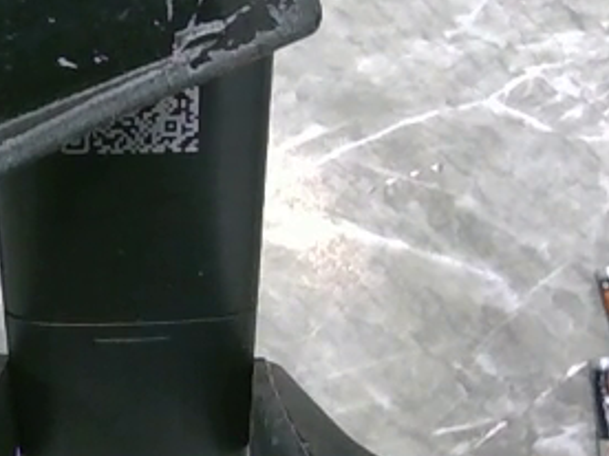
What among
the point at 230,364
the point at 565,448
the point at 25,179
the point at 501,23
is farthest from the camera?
the point at 501,23

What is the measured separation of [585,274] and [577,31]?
106 mm

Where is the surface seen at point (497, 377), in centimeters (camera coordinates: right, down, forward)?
(7.8, 6.3, 37.5)

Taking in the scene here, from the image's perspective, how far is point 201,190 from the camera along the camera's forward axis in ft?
0.403

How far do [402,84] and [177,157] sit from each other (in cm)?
28.9

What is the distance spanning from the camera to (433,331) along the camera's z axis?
14.88 inches

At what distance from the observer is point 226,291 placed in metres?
0.133

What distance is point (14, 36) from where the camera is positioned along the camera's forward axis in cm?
9.9

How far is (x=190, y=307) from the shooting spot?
0.131 metres

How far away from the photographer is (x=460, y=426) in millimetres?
371

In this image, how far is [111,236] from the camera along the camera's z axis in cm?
12.3

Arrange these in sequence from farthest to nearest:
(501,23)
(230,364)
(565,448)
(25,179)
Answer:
(501,23), (565,448), (230,364), (25,179)

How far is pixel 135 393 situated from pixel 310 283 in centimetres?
25.0

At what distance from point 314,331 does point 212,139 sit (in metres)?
0.264

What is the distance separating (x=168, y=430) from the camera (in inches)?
5.42

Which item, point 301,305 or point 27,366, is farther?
point 301,305

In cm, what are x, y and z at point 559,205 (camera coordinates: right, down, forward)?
(10.5, -0.9, 38.8)

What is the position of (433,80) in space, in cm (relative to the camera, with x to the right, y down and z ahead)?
(5.5, -6.4, 39.8)

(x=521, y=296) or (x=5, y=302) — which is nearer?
(x=5, y=302)

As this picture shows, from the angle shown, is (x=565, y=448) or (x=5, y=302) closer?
(x=5, y=302)

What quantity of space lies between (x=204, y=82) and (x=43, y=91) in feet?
0.075

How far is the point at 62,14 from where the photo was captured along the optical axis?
9.9cm
